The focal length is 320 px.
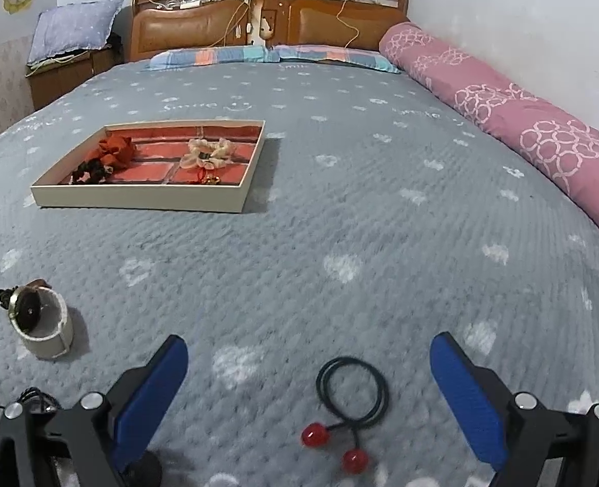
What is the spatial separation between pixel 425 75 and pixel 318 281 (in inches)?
45.74

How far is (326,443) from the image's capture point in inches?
6.41

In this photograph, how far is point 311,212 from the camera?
1.185 feet

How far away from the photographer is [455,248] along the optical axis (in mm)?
317

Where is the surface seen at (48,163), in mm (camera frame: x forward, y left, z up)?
(462, 493, 156)

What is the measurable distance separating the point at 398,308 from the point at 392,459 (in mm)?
128

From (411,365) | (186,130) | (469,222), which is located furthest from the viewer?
(186,130)

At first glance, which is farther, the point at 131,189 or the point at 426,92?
the point at 426,92

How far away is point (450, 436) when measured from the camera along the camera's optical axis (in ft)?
0.530

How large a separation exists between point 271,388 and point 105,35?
2137 mm

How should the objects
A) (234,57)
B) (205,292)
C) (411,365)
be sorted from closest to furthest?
1. (411,365)
2. (205,292)
3. (234,57)

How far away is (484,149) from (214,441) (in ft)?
2.309

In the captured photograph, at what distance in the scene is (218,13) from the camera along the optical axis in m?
1.497

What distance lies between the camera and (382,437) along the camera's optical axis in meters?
0.165

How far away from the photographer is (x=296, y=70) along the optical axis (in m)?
1.198

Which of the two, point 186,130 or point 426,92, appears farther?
point 426,92

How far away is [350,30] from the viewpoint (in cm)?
156.2

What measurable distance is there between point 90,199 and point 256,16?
176.7cm

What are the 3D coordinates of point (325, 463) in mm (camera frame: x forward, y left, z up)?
(153, -14, -129)

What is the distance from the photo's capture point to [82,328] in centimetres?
21.8

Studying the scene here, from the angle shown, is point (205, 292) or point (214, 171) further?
point (214, 171)

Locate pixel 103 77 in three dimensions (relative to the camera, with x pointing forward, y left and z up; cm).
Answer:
(122.1, 100.2, 84.2)

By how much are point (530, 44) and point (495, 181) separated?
74.8 centimetres
